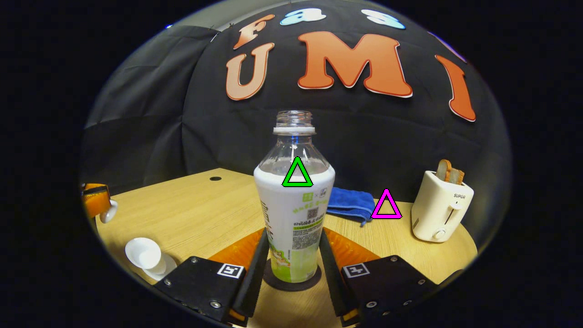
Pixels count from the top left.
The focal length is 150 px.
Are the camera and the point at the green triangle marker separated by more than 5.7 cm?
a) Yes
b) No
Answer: a)
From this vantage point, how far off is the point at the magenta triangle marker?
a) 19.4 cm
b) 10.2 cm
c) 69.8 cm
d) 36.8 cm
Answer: d)
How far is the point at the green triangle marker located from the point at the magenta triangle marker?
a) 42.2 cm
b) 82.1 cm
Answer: a)
